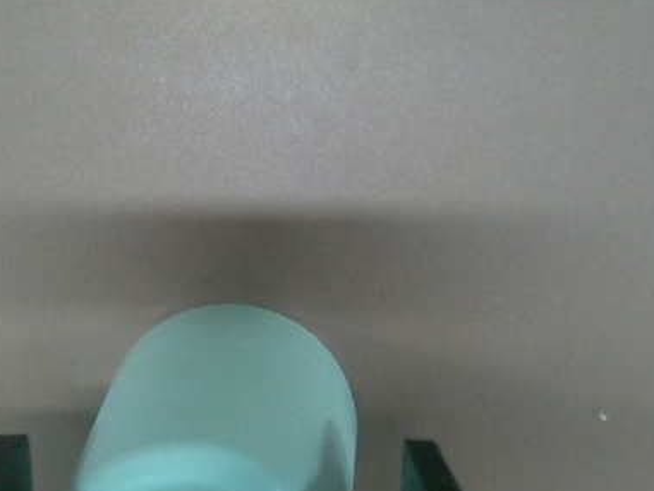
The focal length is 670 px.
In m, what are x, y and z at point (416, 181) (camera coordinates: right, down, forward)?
(0.026, -0.019, 0.198)

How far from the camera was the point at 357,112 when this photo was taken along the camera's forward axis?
0.639 feet

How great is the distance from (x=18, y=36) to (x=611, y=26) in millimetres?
173

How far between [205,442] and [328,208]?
0.09 metres

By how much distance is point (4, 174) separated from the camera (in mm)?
191

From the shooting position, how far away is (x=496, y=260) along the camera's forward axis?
202 millimetres

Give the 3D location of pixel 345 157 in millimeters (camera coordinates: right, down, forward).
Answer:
(5, -26, 196)

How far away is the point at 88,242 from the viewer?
0.20 m

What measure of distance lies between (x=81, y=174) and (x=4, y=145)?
0.03 metres

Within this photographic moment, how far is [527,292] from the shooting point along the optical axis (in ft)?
0.67

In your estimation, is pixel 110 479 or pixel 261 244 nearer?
pixel 110 479

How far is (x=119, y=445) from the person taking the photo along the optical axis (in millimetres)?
126

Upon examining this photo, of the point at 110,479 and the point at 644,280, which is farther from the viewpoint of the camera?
the point at 644,280

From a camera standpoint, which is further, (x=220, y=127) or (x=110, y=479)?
(x=220, y=127)

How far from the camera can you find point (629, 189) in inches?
7.95

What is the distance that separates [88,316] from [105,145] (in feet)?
0.17

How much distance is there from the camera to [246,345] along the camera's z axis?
171mm

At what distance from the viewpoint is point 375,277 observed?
0.20m

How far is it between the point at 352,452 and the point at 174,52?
0.411ft

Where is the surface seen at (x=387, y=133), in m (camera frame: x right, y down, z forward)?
(0.017, -0.033, 0.196)
